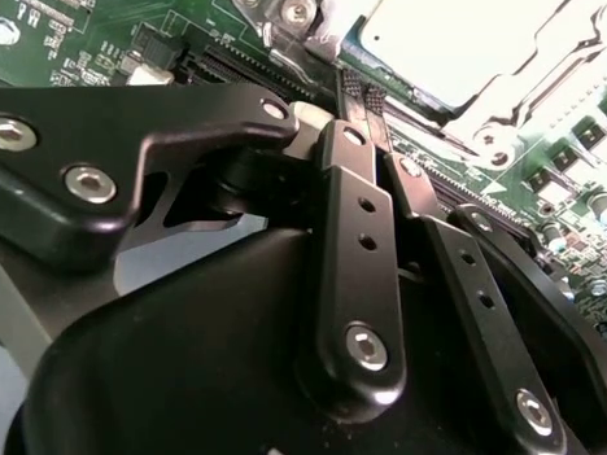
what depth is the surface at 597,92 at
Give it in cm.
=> Looks like 15 centimetres.
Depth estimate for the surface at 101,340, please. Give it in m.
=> Estimated at 0.06 metres.
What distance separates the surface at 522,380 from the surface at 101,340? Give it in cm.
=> Straight line: 6 centimetres.
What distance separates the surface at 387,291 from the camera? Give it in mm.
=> About 82 millimetres.
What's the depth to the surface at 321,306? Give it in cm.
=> Roughly 7 centimetres from the viewpoint.
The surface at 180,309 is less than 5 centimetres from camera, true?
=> No
